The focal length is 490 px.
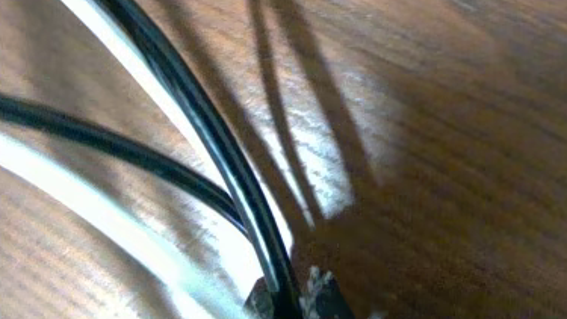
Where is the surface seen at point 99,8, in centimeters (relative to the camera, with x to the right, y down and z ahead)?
(-3.7, -3.0, 9.8)

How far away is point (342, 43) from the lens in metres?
0.09

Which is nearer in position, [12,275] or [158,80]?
[158,80]

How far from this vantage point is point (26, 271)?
0.12 meters

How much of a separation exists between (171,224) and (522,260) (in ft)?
0.23

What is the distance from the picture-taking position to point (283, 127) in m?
0.10

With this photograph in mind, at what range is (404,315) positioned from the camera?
0.313ft

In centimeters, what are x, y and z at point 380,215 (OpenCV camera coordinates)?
(1.8, 1.1, 9.3)

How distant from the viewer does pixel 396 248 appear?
0.09 m

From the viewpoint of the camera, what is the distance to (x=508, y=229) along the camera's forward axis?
87 mm

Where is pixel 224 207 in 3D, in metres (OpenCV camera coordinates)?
(-0.012, 0.010, 0.100)

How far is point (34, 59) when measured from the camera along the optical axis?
0.11 metres

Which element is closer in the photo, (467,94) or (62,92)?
(467,94)

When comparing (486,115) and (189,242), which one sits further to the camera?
(189,242)

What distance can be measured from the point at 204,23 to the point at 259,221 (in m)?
0.04

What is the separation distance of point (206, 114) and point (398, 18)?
0.129 ft

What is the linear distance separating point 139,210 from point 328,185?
4.3 cm

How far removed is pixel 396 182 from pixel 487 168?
0.053ft

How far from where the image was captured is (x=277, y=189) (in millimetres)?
98

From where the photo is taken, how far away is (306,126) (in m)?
0.09

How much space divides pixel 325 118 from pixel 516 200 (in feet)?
0.12
